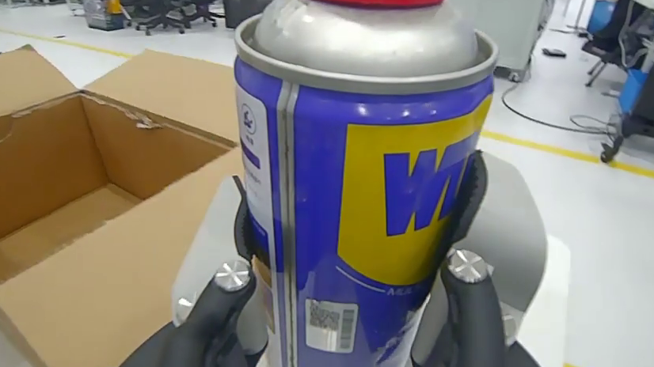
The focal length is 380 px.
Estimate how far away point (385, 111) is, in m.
0.069
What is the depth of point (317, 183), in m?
0.078
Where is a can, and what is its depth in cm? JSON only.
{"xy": [363, 86], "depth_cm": 6.7}
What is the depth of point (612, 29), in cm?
303.9
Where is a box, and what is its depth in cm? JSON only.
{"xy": [57, 202], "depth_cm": 53.8}
